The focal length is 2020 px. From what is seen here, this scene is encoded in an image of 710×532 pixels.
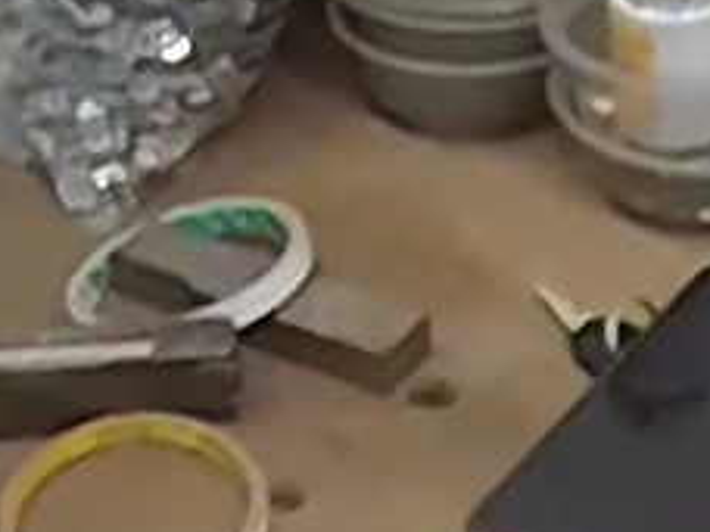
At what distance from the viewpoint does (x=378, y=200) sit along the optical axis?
0.753 metres

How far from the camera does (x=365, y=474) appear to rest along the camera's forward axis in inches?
25.98

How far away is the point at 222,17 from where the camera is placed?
76.6 centimetres

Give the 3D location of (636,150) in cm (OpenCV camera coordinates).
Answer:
(10.2, -4.2, 72.7)

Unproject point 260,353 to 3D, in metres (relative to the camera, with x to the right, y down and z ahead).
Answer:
(-0.032, 0.029, 0.688)

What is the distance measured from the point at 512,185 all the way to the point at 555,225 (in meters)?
0.036

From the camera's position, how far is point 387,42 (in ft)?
2.562

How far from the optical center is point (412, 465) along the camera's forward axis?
0.658m

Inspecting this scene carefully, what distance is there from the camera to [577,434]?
775 millimetres

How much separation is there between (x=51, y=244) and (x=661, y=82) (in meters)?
0.237

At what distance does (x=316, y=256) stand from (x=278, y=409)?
0.059 metres

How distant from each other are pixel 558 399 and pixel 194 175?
0.667 ft

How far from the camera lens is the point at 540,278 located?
722 mm

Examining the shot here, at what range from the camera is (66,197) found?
0.771 m

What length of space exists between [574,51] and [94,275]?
19.2 cm

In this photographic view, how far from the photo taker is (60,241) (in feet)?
2.520

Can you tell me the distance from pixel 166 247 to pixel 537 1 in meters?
0.168

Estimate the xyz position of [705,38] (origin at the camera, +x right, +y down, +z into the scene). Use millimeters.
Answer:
(121, -78, 692)
